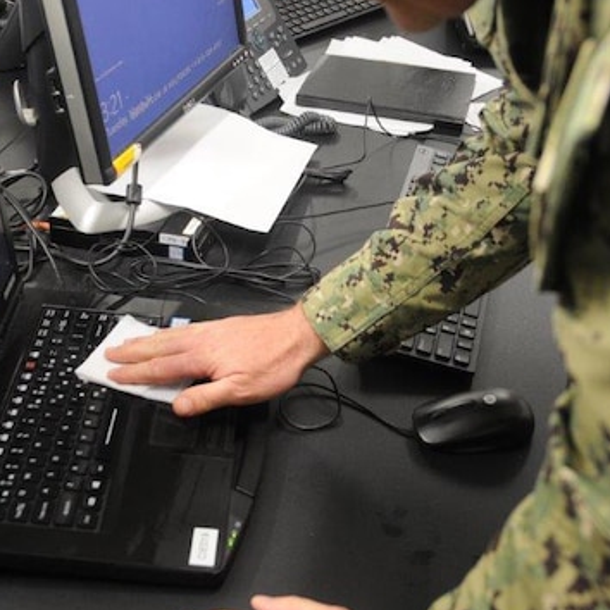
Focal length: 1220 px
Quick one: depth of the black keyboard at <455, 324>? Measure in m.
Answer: about 1.47 metres
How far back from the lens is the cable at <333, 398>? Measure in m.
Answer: about 1.39 metres
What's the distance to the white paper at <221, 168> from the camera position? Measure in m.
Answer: about 1.66 metres
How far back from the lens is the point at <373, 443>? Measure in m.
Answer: about 1.33 metres
